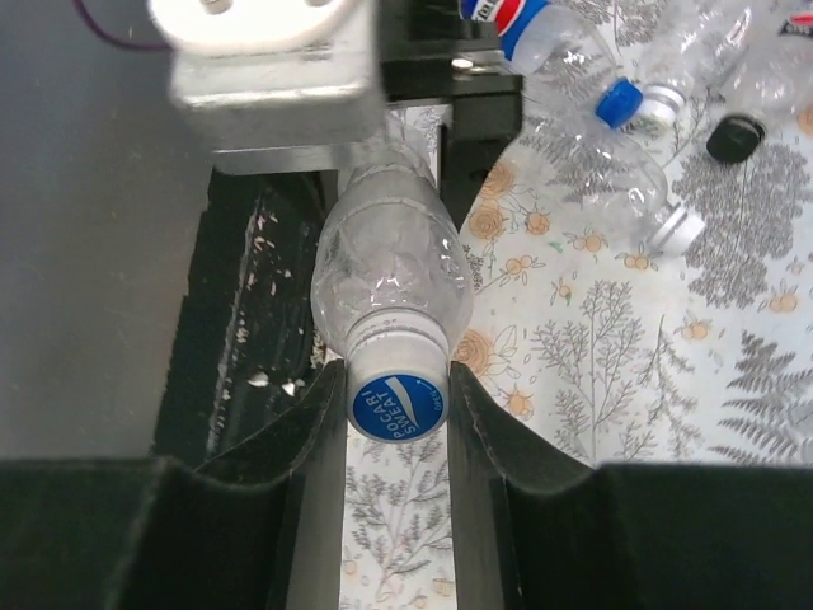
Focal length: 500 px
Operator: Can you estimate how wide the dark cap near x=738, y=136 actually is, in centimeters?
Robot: Close to 2.9 cm.
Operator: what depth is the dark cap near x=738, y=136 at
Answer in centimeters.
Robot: The dark cap near x=738, y=136 sits about 33.3 cm away.
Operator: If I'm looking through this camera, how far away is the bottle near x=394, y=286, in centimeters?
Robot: I'd estimate 15.3 cm.
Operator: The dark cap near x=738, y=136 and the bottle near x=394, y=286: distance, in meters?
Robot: My estimate is 0.310 m.
